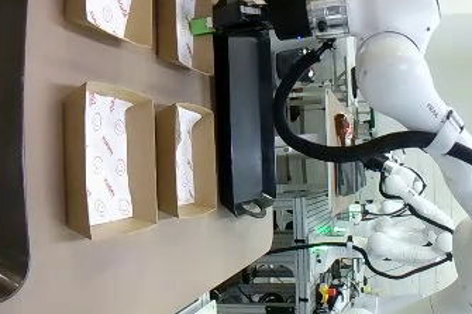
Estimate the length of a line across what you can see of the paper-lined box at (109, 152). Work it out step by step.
Actual size ≈ 15.6 cm
Endpoints: (107, 85), (113, 236)
Size in pixels = √((113 - 107)² + (236 - 85)²) = 151 px
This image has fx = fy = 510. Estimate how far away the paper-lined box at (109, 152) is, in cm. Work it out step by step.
Distance from the camera = focal length × actual size / size in pixels = 510 × 15.6 / 151 = 52.7 cm
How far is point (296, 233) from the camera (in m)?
2.55
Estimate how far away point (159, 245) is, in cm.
62.4
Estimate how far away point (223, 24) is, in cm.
66.8
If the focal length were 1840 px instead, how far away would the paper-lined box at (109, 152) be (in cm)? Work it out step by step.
Distance from the camera = focal length × actual size / size in pixels = 1840 × 15.6 / 151 = 190.1 cm
